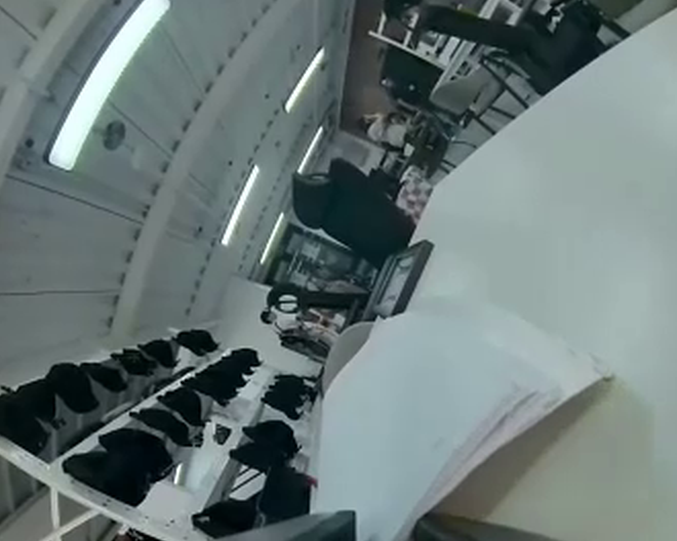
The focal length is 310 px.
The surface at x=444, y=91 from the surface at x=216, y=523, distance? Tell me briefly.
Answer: roughly 261.5 cm
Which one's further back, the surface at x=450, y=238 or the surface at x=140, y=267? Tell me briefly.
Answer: The surface at x=140, y=267 is the more distant one.
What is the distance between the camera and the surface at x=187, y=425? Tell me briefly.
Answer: 104.7 cm or so.
